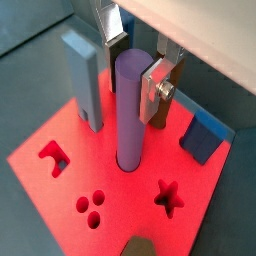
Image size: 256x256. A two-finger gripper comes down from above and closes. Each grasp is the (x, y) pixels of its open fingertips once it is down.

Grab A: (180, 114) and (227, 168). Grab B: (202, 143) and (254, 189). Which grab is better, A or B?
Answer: A

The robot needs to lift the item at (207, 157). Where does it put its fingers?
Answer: [[183, 113], [222, 174]]

